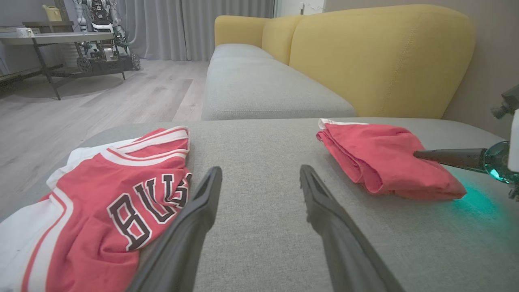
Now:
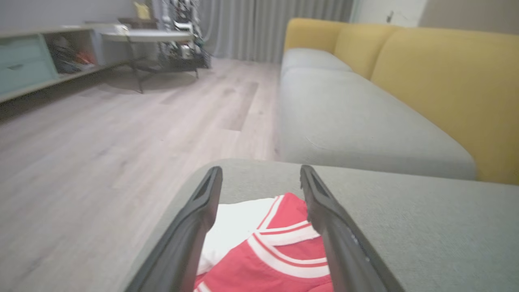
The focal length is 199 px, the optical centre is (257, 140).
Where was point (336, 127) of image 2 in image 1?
[237, 94]
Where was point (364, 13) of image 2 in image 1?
[283, 8]
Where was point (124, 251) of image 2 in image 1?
hidden
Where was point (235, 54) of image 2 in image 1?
[167, 56]
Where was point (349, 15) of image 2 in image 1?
[273, 12]
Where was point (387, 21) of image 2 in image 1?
[301, 13]
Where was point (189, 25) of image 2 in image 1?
[110, 26]
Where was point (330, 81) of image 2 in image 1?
[245, 64]
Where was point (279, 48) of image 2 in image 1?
[213, 46]
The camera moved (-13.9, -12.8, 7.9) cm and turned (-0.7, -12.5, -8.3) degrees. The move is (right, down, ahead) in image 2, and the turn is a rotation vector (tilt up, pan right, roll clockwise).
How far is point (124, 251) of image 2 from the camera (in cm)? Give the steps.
Same point in image 1: hidden, so can't triangulate
Depth ≈ 60.2 cm
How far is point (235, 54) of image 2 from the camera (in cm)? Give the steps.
Same point in image 1: (167, 56)
Lens distortion: small
Without the rotation = (167, 56) rotated by (0.7, 12.5, 8.3) degrees = (227, 50)
Parallax in x = 227 - 235 = -8 px, too small to triangulate
Depth ≈ 335.2 cm
